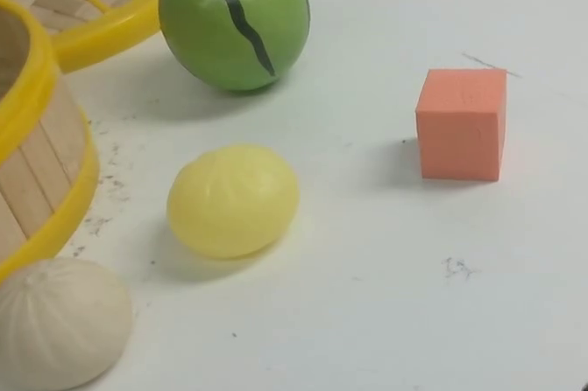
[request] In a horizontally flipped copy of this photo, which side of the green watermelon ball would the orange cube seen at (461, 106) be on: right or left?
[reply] left
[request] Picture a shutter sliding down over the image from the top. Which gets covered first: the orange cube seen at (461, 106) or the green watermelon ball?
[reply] the green watermelon ball
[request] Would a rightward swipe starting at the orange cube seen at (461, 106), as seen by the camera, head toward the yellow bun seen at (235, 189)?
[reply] no
